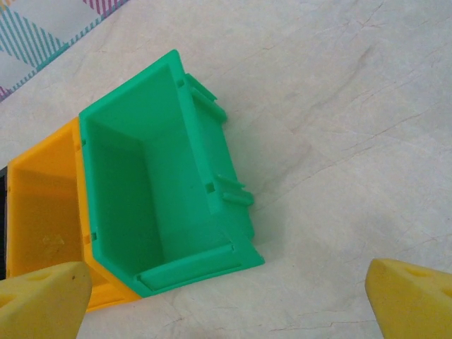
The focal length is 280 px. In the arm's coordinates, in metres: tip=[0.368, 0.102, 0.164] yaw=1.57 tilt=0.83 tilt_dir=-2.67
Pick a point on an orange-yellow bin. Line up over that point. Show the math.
Orange-yellow bin: at (47, 224)
Spot straight below the gripper: (310, 255)
Error right in the picture ≈ -0.287 m
Error up in the picture ≈ 0.033 m
Picture right, in the arm's axes = (cos(yaw), sin(yaw)) = (cos(1.57), sin(1.57)) = (0.001, 1.000)
Picture up, in the arm's axes = (-sin(yaw), cos(yaw)) = (-1.000, 0.001)
Move = error right · picture right + error up · picture up = -0.287 · (0.001, 1.000) + 0.033 · (-1.000, 0.001) = (-0.033, -0.287) m
New position = tip + move = (0.368, 0.102) + (-0.033, -0.287) = (0.335, -0.185) m
Distance to move = √((-0.033)² + (-0.287)²) = 0.289 m
Already lined up (within 0.02 m)? 0.289 ≥ 0.02, so no
